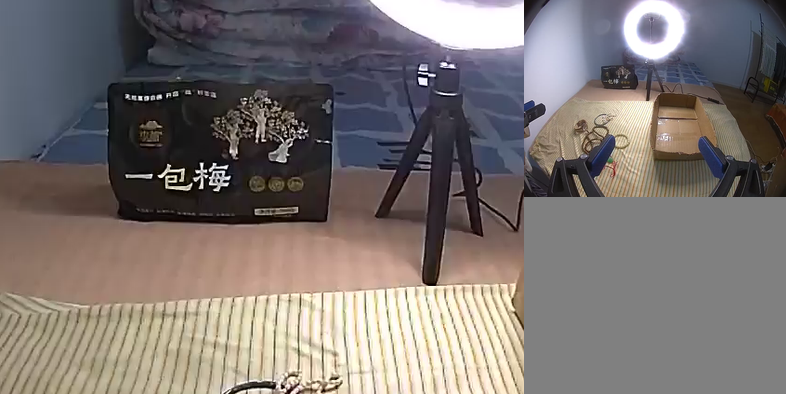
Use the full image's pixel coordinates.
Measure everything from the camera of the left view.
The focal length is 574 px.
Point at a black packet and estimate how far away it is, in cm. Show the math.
Location: (220, 154)
Edge pixels: (107, 149), (331, 152)
Apparent span = sqrt((331 - 107)**2 + (152 - 149)**2) = 224 px
True span ~ 22.7 cm
Distance from the camera = focal length * true span / apparent span = 574 * 22.7 / 224 = 58.2 cm
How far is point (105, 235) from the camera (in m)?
0.56
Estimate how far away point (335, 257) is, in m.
0.54
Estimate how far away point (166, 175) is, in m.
0.57
